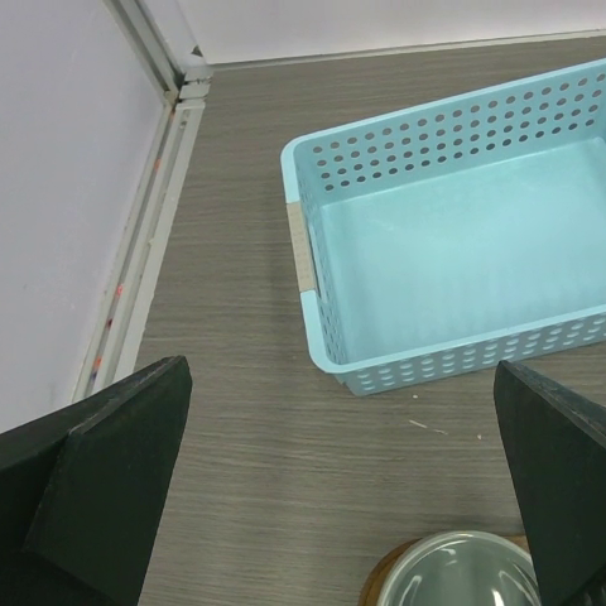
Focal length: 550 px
<question>my fingertips and the light blue basket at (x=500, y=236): how far apart in inches? Leave out the unit.</question>
<answer>13.8</answer>
